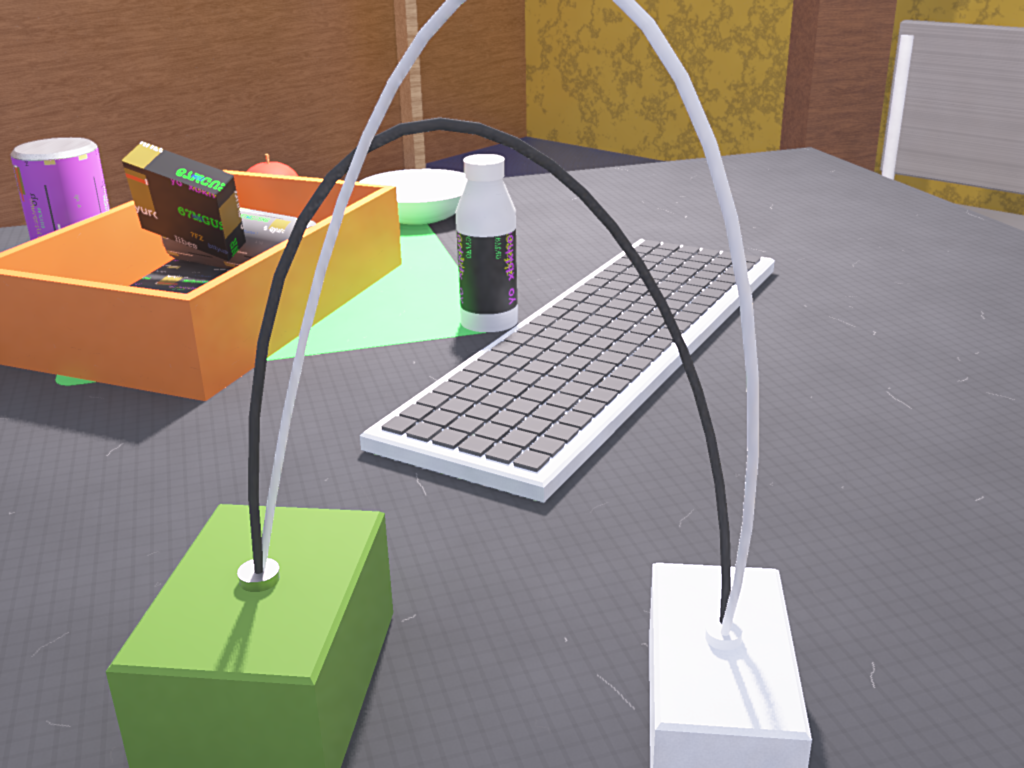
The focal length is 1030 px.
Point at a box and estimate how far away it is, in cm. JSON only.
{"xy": [185, 200], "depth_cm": 80.2}
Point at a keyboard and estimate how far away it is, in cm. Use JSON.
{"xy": [564, 374], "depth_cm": 70.6}
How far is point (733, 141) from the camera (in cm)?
439.3
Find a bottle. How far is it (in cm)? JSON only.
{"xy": [486, 248], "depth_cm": 78.7}
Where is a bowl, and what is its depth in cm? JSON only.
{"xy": [424, 190], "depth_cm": 114.4}
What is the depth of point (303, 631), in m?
0.399
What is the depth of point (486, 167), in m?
0.768
